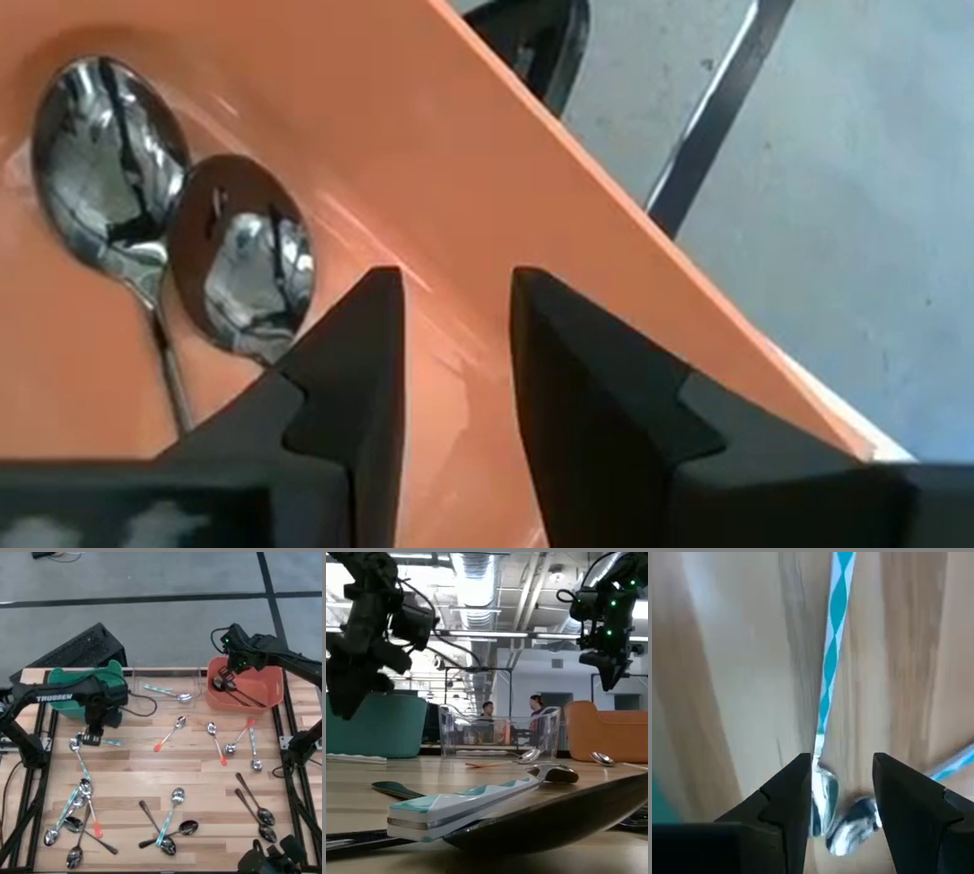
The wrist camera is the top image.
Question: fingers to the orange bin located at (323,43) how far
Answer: 10.2 cm.

